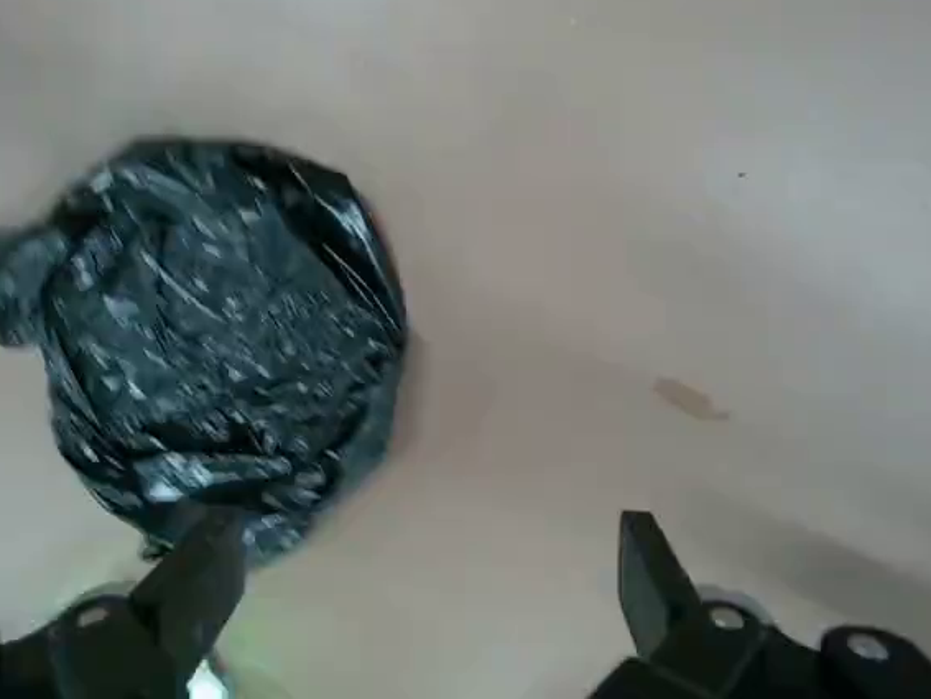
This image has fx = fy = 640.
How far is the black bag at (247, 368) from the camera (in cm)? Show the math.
Actual size ≈ 31.4 cm
Edges: (88, 181), (349, 488)
Size in pixels = √((349 - 88)² + (488 - 181)²) = 403 px
Depth = focal length · actual size / size in pixels = 640 · 31.4 / 403 = 49.9 cm
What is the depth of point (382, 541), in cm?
62.1
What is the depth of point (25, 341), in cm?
56.9
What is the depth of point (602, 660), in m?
0.65
